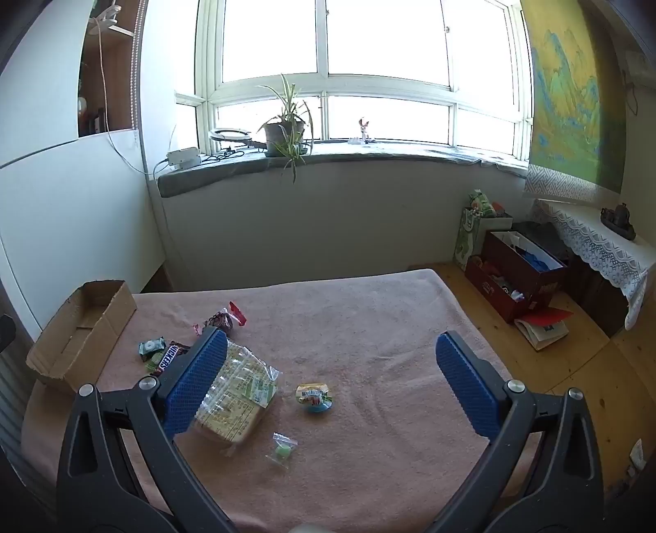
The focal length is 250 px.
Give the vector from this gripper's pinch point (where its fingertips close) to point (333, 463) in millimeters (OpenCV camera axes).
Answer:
(3, 160, 55)

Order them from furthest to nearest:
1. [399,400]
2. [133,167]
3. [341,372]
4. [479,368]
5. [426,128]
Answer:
[426,128], [133,167], [341,372], [399,400], [479,368]

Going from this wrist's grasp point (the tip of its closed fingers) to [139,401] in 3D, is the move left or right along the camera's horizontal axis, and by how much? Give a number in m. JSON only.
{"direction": "left", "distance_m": 0.059}

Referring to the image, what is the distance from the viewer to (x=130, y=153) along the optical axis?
580 millimetres

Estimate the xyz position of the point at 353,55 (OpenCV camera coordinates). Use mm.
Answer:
(145, -1246, 1175)

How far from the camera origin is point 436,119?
1.400 metres

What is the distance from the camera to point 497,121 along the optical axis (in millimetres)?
1402

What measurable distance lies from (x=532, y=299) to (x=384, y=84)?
1404 millimetres

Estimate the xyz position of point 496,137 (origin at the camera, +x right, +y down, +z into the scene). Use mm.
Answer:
(1277, -929, 1461)

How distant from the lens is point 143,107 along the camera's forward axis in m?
0.578

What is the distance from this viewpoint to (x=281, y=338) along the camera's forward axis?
344mm

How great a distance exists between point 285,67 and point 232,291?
1.400 metres

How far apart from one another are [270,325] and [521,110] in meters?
2.259

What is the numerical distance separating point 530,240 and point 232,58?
1.803 meters

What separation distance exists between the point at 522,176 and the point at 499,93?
44.13 inches

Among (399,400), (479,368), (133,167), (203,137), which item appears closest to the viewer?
(479,368)

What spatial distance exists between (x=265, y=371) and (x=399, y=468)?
0.576ft

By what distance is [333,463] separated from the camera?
0.604 ft

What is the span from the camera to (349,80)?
48.51 inches

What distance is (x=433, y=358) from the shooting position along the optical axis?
293mm

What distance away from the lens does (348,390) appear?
0.864ft

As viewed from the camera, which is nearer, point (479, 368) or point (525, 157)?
point (479, 368)

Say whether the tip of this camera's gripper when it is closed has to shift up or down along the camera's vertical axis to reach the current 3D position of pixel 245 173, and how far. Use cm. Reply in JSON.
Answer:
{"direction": "up", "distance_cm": 30.6}

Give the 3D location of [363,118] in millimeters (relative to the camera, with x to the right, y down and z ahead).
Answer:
(198, -823, 1310)

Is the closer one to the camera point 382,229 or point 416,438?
point 416,438

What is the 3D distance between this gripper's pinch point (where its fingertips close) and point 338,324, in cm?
24.4

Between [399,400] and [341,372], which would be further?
[341,372]
